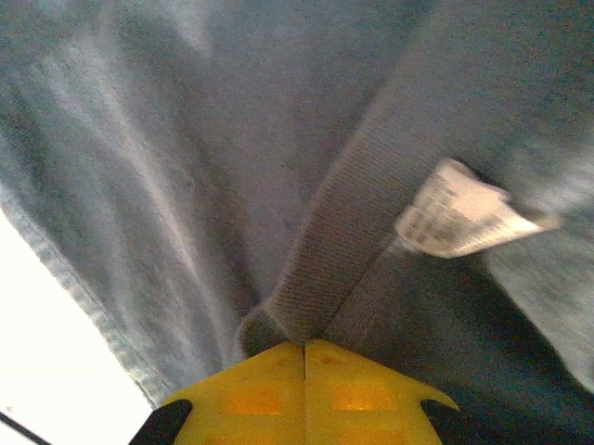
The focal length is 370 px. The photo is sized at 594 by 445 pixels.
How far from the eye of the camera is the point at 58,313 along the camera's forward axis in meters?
0.114

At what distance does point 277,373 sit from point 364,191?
42mm

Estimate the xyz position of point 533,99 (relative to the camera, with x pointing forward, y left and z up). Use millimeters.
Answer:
(71, -46, 25)

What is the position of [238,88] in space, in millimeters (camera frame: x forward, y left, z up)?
(91, 15, 34)

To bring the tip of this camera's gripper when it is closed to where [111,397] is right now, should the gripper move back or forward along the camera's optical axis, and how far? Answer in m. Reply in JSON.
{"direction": "forward", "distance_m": 0.024}

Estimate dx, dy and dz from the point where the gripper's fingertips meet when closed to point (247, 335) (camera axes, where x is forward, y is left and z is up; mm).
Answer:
(2, 15, 6)

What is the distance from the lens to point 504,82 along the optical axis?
0.072m

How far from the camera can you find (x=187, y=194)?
3.78 inches

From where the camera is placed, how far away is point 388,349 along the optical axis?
8.8 cm

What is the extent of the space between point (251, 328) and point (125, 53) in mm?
78

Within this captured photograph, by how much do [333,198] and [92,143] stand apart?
0.224ft

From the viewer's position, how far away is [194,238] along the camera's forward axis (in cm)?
9.7

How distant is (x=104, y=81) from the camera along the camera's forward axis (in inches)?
3.77

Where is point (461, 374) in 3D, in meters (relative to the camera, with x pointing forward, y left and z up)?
(0.087, -0.039, -0.035)

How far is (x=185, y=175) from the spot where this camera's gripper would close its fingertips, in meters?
0.057

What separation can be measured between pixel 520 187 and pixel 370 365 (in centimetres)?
4.7

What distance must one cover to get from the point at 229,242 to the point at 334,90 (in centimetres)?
4.6

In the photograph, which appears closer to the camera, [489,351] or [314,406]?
[314,406]

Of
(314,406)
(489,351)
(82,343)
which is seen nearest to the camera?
(314,406)

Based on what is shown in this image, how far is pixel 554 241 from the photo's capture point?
0.247ft

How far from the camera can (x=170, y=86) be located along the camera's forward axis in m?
0.094

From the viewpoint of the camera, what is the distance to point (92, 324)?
0.113 metres

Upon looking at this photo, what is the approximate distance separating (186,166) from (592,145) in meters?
0.089

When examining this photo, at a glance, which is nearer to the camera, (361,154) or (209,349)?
(361,154)

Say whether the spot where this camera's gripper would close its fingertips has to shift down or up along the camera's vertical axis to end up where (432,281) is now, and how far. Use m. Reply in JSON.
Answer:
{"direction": "up", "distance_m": 0.021}

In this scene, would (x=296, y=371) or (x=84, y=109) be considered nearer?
(x=296, y=371)

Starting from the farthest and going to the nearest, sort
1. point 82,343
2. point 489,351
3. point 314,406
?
point 82,343, point 489,351, point 314,406
